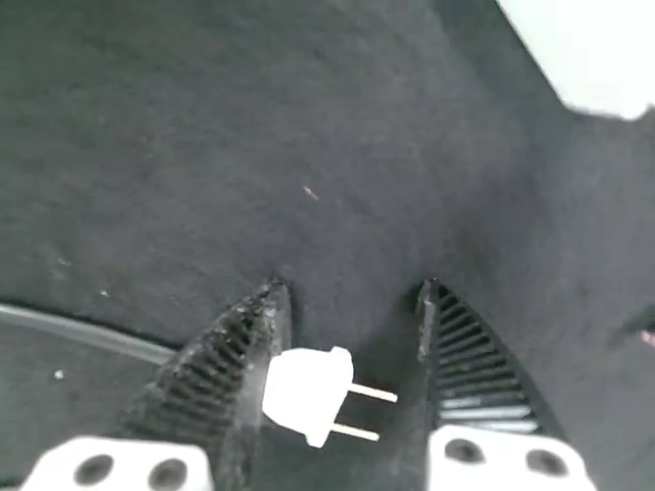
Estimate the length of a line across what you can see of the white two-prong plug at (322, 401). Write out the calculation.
Real size ≈ 2.5 cm
Edges: (301, 434), (351, 357)
Size in the image = sqrt((351 - 301)^2 + (434 - 357)^2) = 92 px
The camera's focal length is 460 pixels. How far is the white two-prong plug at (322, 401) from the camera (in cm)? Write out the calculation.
Depth = focal length * real size / size in the image = 460 * 2.5 / 92 = 12.5 cm
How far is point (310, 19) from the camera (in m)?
0.089
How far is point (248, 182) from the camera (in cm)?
9.8
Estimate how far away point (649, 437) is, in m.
0.153
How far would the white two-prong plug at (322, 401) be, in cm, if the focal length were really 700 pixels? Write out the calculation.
Depth = focal length * real size / size in the image = 700 * 2.5 / 92 = 19.0 cm
